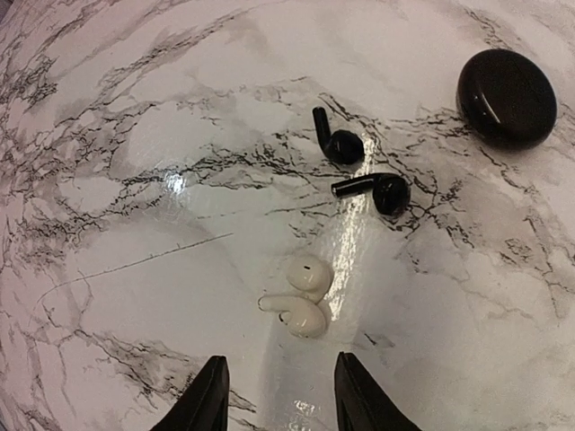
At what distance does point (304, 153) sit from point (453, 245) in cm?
7.8

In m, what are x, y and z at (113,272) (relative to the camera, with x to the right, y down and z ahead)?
(-0.099, 0.035, 0.164)

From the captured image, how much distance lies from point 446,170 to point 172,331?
6.04 inches

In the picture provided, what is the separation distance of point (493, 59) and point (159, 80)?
7.50 inches

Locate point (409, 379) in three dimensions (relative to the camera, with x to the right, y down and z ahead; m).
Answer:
(0.055, 0.070, 0.110)

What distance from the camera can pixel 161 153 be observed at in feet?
0.546

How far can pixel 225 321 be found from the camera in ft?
0.455

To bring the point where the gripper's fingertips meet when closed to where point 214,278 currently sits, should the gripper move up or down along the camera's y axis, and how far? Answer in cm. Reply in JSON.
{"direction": "up", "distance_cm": 2.0}

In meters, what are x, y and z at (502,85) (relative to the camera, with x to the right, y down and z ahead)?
(0.096, -0.055, 0.101)

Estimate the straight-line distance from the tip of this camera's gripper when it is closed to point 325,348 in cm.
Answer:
3.6

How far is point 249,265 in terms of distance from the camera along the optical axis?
14.0 centimetres

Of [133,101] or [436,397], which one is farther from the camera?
[133,101]

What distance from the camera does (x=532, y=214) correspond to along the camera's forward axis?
0.105 m

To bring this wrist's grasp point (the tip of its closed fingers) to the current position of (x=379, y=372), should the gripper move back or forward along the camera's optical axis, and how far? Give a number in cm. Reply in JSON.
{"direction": "forward", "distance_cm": 2.1}

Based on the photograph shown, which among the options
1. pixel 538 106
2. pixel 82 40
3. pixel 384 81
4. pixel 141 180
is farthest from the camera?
pixel 82 40

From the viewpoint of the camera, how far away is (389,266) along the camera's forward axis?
0.399ft

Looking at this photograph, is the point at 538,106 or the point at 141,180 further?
the point at 141,180

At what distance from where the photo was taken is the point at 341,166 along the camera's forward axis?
5.28 inches

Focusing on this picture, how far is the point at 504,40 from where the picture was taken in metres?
0.118

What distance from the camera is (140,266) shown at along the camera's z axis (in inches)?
6.24

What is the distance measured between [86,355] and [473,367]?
0.727 feet

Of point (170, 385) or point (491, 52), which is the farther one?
point (170, 385)

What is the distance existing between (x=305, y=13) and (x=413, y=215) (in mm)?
129

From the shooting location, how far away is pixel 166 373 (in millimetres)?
143

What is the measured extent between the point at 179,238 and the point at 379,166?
10.4 centimetres

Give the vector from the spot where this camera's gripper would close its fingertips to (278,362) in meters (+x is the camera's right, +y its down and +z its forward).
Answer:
(-0.002, 0.015, 0.034)

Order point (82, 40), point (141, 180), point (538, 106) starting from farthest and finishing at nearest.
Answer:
point (82, 40), point (141, 180), point (538, 106)
